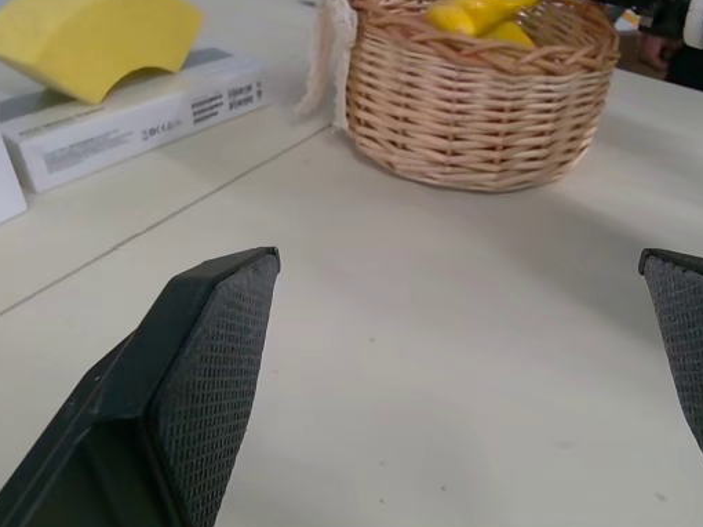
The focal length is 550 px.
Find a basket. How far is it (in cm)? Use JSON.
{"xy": [474, 87], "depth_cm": 32.7}
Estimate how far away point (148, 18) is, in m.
0.37
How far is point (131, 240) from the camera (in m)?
0.30
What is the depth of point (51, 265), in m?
0.27
